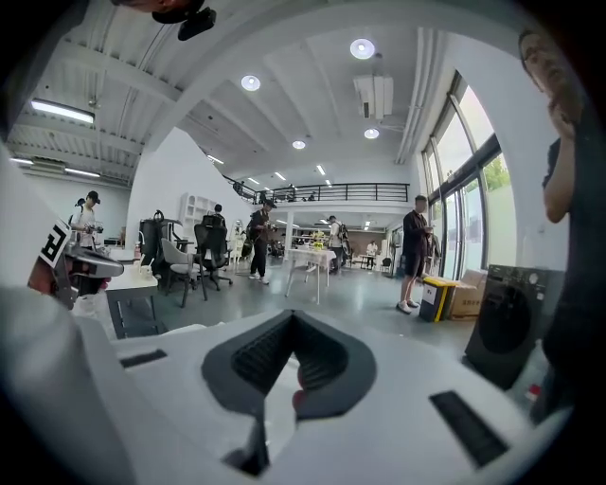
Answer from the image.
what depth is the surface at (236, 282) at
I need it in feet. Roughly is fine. 8 feet from the camera.
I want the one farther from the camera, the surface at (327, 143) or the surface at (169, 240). That would be the surface at (327, 143).
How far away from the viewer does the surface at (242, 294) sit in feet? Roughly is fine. I'd estimate 7 feet.
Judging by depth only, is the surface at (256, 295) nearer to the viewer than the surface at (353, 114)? yes
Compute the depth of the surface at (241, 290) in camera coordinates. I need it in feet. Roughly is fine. Somewhere near 7 feet.
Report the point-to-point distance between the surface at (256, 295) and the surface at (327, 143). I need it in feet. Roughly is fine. Straight line: 22 feet.
